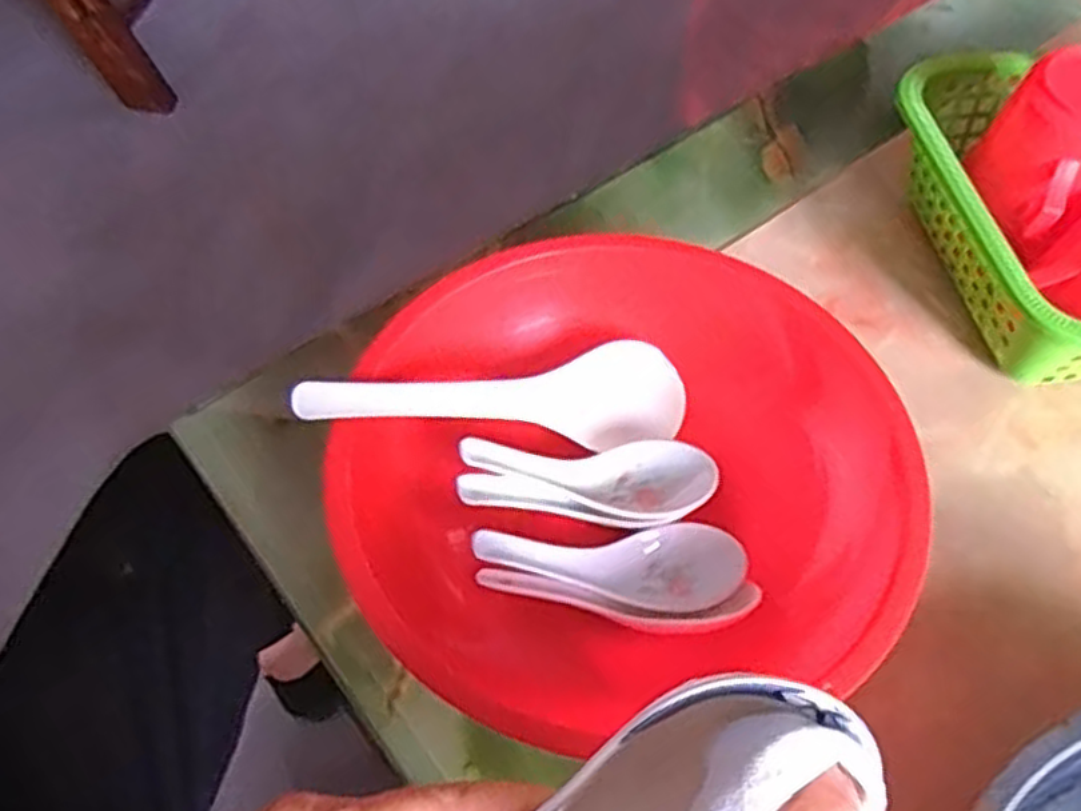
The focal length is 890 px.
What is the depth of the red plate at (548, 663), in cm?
41.8
